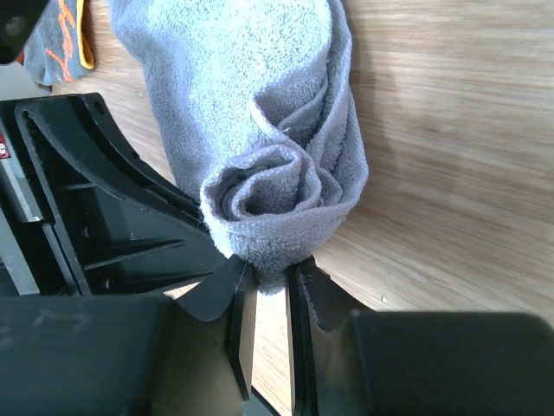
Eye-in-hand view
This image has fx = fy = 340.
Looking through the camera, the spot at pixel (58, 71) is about 360 mm away.
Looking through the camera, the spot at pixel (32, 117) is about 137 mm away.
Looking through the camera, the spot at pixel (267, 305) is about 215 mm away.
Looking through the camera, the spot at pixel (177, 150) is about 201 mm away.
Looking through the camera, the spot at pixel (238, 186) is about 116 mm away.
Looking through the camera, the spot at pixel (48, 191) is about 147 mm away.
